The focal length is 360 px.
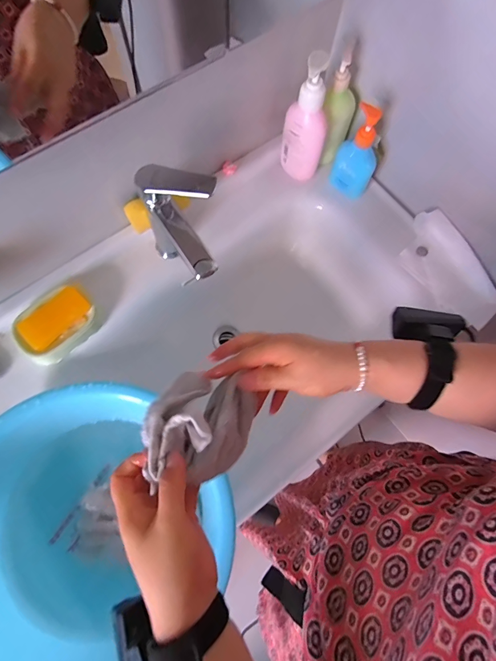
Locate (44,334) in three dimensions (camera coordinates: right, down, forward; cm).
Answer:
(-32.4, 0.7, 57.2)

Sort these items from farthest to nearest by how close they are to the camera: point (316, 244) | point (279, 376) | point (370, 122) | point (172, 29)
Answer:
point (172, 29) → point (316, 244) → point (370, 122) → point (279, 376)

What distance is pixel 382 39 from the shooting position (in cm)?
54.4

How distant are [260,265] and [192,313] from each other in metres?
0.171

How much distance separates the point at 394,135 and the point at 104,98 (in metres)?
0.650

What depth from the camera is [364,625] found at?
31.4 cm

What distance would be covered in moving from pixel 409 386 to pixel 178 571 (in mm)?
257

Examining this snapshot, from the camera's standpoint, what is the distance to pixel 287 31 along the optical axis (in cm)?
51.0

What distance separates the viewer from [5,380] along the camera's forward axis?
1.943ft

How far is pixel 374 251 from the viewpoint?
0.696 meters

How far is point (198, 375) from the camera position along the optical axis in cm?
40.3

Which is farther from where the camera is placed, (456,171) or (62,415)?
(456,171)

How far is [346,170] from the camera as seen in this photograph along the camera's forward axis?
0.667 meters

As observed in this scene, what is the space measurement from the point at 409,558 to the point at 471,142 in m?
0.586

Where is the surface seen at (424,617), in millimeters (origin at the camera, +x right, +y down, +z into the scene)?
(127, 207, 260)

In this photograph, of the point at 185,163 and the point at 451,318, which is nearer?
the point at 451,318

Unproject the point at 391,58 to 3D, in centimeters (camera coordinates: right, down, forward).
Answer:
(22.1, -41.8, 55.4)

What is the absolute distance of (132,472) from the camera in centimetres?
33.0

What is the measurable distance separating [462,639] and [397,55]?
0.695 meters

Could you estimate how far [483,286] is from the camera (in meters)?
0.660

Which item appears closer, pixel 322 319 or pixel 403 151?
pixel 403 151

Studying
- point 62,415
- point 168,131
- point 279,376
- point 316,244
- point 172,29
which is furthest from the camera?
point 172,29

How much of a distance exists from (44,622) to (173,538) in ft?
1.150
